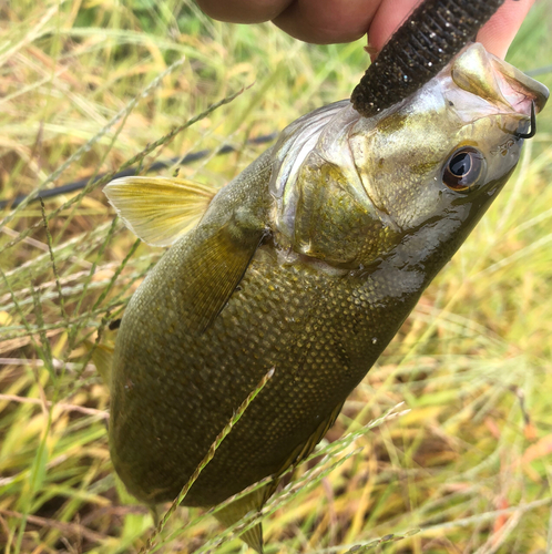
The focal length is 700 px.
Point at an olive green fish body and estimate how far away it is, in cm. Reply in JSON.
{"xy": [302, 279], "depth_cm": 17.3}
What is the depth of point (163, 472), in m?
0.19
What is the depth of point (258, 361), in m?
0.17
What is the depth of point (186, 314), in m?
0.18
